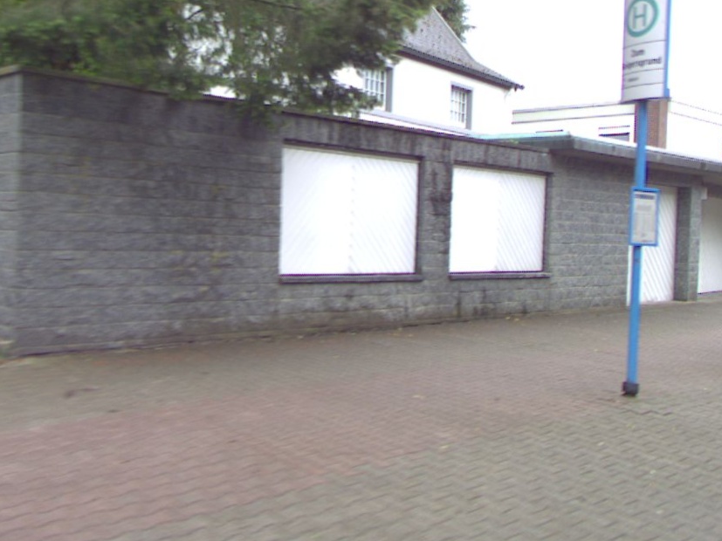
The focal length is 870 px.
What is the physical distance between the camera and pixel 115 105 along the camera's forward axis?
24.9ft

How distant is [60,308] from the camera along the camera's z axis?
23.9ft

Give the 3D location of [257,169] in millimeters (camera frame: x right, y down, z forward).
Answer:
(-1083, -1011, 8921)

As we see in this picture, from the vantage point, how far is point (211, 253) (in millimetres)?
8505

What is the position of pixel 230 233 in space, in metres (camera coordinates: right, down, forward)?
(-1.34, -0.36, 8.69)

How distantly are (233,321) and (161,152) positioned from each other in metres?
1.85

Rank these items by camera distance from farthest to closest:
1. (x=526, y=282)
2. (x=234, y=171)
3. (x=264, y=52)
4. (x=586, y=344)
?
(x=526, y=282)
(x=586, y=344)
(x=234, y=171)
(x=264, y=52)

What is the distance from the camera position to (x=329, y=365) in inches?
306

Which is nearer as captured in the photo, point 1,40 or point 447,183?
point 1,40

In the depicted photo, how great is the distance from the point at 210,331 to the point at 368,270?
261cm

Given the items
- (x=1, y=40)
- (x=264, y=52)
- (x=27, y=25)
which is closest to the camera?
(x=27, y=25)

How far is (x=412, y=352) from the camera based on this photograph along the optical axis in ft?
29.1

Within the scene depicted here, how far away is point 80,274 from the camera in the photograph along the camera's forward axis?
7419 millimetres

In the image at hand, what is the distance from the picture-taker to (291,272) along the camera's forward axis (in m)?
9.59

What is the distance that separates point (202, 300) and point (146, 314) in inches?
27.0

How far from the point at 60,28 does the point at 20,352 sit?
2.61m

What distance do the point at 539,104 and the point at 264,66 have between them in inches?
1284

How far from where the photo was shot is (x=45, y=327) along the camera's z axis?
23.6 feet

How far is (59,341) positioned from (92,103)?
205 centimetres

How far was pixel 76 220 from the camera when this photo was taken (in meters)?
7.35

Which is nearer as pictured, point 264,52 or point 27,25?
point 27,25

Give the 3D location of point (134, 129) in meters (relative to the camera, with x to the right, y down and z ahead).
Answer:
(-2.09, -1.25, 7.76)

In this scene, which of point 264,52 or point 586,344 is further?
point 586,344
